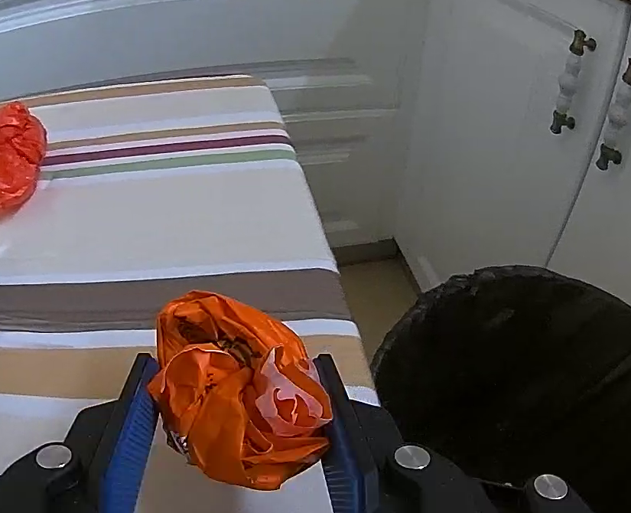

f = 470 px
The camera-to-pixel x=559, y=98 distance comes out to 434 millimeters.
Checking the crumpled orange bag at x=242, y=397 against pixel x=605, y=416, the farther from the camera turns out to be pixel x=605, y=416.
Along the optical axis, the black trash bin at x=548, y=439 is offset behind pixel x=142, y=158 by 65 millimeters.
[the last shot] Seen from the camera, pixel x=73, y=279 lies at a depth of 193 millimeters.
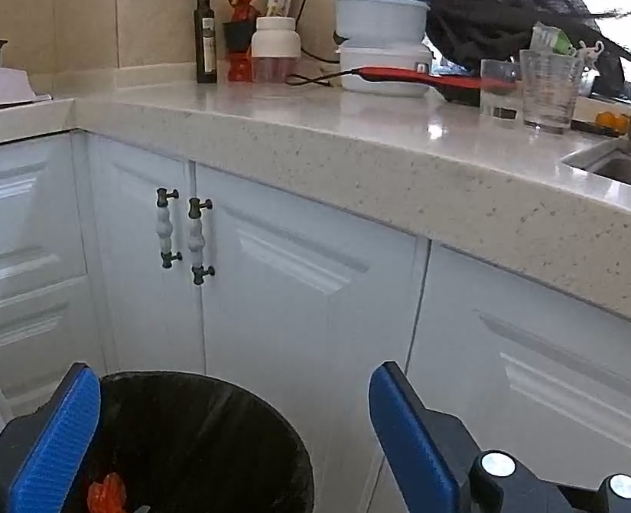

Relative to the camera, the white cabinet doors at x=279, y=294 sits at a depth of 527 millimeters.
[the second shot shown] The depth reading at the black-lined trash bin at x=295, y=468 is 379 millimeters.
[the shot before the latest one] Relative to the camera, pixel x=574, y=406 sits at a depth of 322 millimeters.
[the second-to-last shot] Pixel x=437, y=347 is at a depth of 314 millimeters.
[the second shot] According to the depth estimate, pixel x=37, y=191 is 788 millimeters from the camera.
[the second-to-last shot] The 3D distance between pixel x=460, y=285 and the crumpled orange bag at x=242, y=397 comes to 230 millimeters.
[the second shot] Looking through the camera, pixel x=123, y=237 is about 800 millimeters away.
